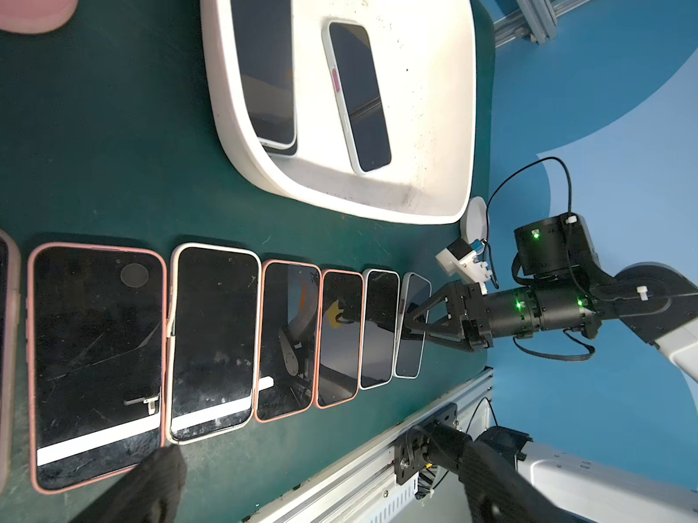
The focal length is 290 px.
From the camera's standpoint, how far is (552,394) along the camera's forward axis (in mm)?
652

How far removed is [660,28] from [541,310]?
0.534 meters

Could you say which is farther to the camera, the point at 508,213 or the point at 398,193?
the point at 508,213

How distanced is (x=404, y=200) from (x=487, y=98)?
0.390m

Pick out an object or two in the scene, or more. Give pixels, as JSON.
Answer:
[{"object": "cream-white storage box", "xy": [228, 135]}]

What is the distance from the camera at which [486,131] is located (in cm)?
66.6

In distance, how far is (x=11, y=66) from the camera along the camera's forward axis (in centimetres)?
15.7

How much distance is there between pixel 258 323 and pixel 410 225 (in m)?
0.280

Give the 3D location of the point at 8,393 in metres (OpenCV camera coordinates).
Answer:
(-0.199, 0.072, 0.150)

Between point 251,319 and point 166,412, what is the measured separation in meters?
0.092

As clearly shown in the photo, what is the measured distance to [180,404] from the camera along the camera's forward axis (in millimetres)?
215

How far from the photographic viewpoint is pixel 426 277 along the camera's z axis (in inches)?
19.46

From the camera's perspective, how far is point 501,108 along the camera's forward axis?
2.251 ft

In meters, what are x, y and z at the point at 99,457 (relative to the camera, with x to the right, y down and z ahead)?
(-0.170, 0.125, 0.179)

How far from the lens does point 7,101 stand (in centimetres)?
15.6

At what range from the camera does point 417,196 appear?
44.3 cm

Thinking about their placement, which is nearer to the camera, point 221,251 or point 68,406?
point 68,406
